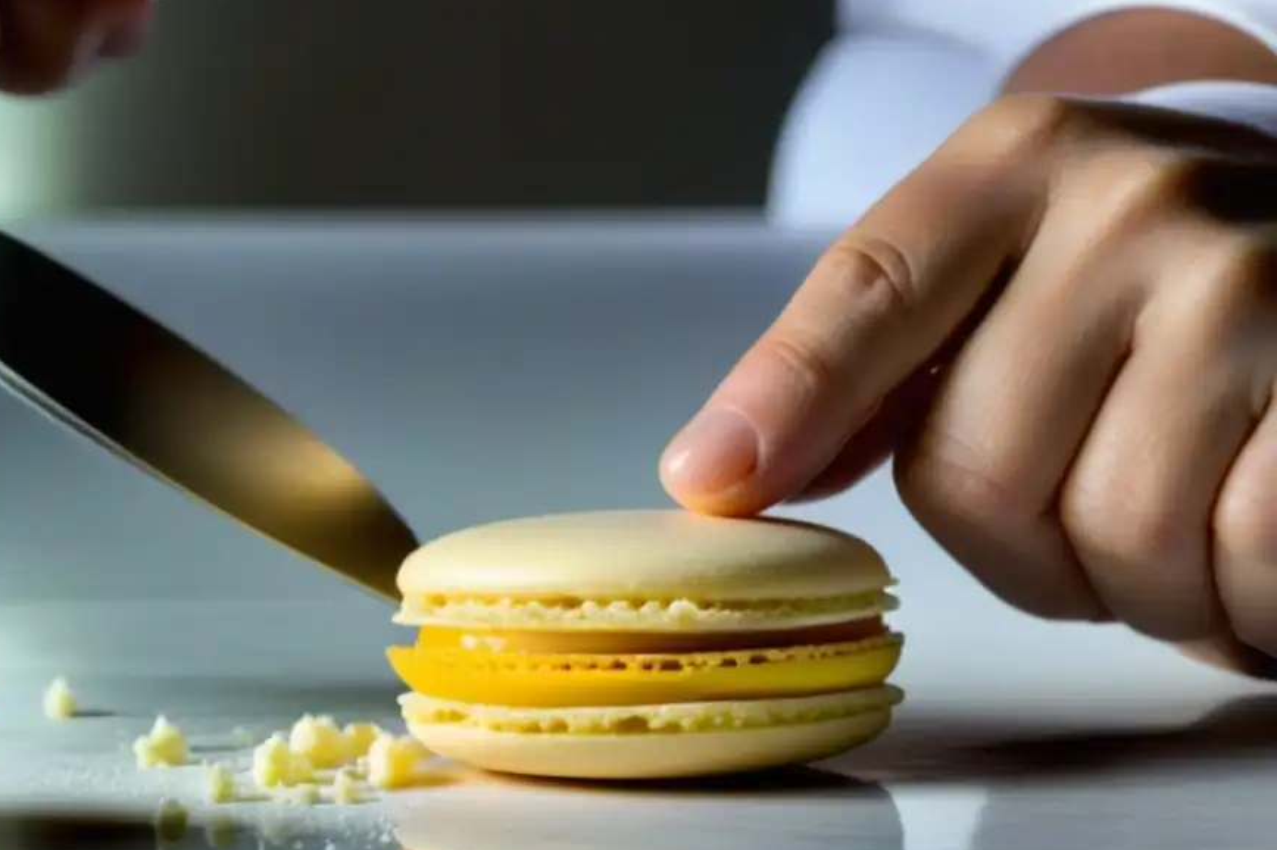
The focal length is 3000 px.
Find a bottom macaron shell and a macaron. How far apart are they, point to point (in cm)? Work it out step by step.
Bottom macaron shell: at (649, 736), depth ≈ 31.7 cm
Macaron: at (646, 646), depth ≈ 32.2 cm
Gap across the image ≈ 0.9 cm
Depth gap = 32.2 − 31.7 = 0.5 cm
Distance = √(gap across the image² + depth gap²) = √(0.9² + 0.5²) = 1.0 cm
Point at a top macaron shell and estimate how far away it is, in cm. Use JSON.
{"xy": [640, 574], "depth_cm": 31.8}
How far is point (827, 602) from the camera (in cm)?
32.6
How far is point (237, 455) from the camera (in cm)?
36.9
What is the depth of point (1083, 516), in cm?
35.8
